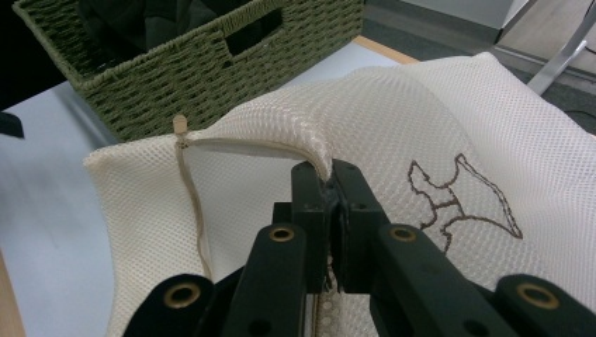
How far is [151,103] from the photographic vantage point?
0.987 feet

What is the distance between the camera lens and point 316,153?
102 mm

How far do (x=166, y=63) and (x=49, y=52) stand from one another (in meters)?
0.123

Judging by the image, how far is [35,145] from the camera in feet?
1.292

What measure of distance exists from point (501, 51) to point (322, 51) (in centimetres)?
120.4

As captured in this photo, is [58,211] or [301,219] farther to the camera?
[58,211]

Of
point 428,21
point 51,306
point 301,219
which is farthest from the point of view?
point 428,21

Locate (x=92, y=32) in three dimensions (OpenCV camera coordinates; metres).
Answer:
(-0.295, -0.194, 0.435)

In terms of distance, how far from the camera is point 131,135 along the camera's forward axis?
12.11 inches

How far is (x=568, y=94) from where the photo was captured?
112.6cm

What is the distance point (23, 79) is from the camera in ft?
1.737

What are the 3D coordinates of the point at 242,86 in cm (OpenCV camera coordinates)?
(-6.5, -9.7, 36.2)

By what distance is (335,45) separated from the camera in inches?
16.73

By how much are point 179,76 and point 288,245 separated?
0.286m

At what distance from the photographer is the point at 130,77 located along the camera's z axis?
276 millimetres

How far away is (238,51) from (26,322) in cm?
32.3

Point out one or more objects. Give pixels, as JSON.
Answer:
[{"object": "pinched mesh bag", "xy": [392, 111]}]

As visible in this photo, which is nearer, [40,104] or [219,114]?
[219,114]
